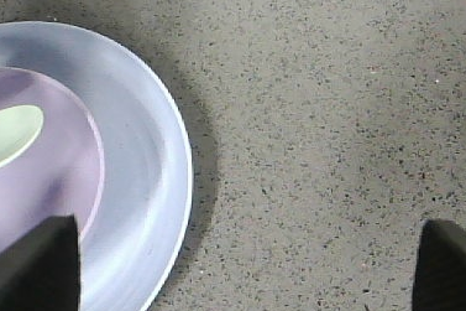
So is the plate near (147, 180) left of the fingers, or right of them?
That's left.

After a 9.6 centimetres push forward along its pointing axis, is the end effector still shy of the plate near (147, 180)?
Yes.

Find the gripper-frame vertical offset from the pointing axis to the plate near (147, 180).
Move the gripper 10.4 centimetres down.

